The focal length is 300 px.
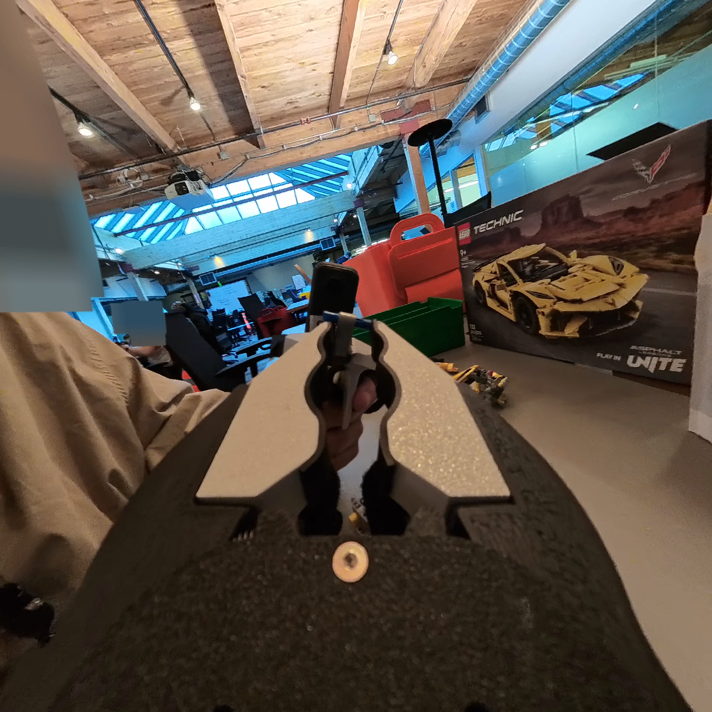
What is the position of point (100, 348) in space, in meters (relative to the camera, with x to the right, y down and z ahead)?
(-0.311, -0.010, 0.363)

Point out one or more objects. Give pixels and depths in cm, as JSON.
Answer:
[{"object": "car box", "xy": [577, 277], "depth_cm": 41.4}]

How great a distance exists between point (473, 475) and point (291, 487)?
0.04 m

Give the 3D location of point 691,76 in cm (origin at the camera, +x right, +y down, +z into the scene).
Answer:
(304.7, -253.8, 271.0)

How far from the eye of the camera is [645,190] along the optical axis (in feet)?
1.05

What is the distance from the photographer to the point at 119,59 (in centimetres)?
281.3

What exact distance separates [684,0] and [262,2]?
375.5cm

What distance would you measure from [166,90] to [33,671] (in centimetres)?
480.9

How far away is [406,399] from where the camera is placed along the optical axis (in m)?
0.09

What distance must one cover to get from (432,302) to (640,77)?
4500mm

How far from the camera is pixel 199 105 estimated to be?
11.333ft

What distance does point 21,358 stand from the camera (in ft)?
0.96

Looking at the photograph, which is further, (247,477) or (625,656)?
(247,477)

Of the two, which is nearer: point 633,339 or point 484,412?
point 484,412

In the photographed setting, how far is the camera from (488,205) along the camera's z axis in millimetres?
1361

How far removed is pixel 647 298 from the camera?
34.6cm

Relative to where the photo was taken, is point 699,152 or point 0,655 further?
point 699,152

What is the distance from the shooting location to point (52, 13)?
2178mm
